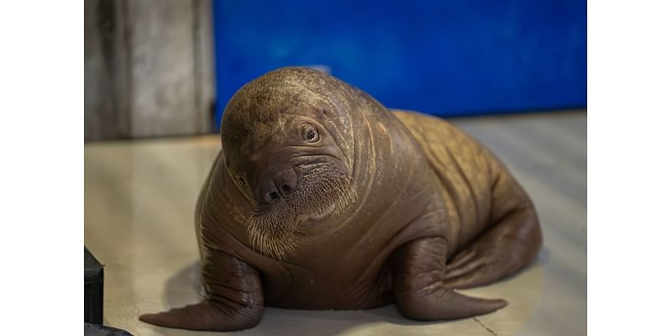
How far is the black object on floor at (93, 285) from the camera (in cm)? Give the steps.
Edge pixels: (85, 245), (85, 322)
Physical size ≈ 26.7 cm
Size in the image = 322 − 245 = 77 px
Focal length ≈ 1110 px
Depth = focal length × physical size ÷ size in the image = 1110 × 26.7 ÷ 77 = 384.9 cm
